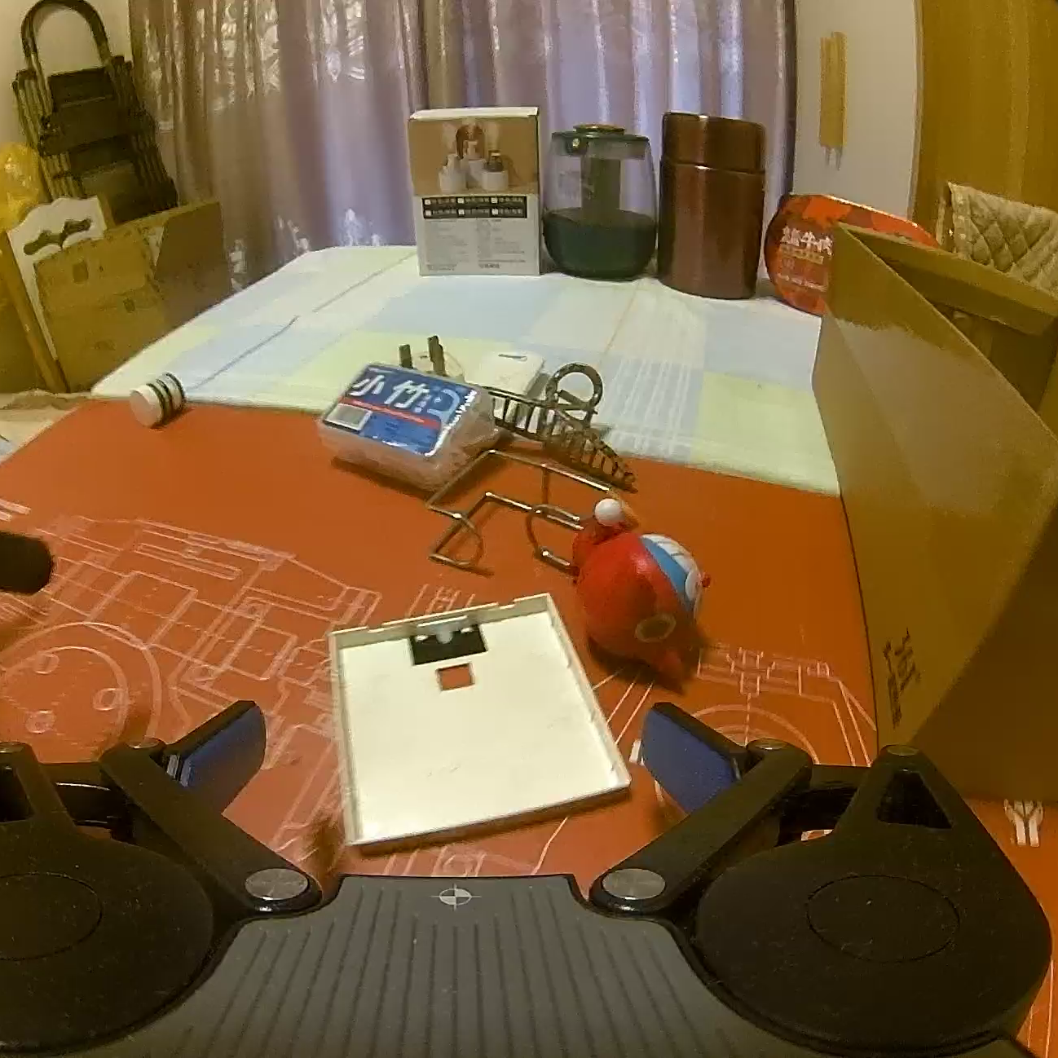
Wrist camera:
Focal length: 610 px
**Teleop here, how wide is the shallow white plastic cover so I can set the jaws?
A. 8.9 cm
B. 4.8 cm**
A

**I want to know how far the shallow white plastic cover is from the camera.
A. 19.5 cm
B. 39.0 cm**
A

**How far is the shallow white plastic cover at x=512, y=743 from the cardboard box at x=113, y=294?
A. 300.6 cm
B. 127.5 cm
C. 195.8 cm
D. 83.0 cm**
B

